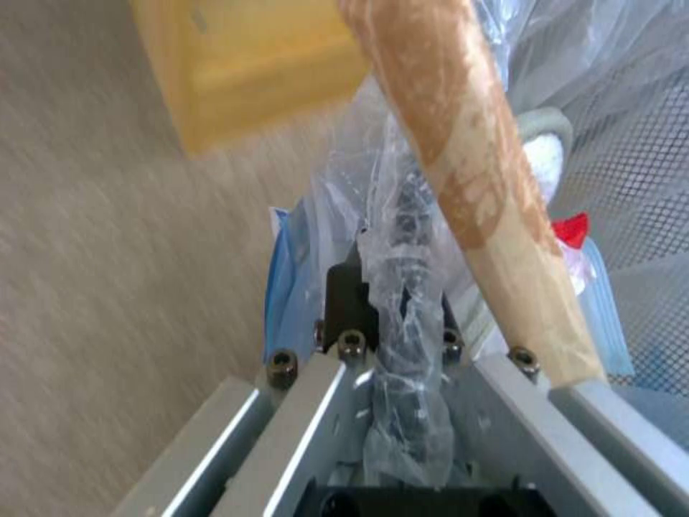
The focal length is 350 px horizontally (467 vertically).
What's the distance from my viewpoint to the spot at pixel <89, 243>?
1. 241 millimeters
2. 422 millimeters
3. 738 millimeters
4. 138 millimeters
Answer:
2.
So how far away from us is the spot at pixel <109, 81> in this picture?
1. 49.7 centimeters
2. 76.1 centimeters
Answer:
1.
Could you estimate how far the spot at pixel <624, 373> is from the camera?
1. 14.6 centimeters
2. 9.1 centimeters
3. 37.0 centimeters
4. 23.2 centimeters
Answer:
4.
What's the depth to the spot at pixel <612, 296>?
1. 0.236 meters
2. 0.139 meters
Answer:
1.
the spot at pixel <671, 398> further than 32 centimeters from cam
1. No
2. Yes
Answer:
1.
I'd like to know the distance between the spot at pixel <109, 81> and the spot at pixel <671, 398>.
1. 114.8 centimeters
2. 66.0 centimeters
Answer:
2.
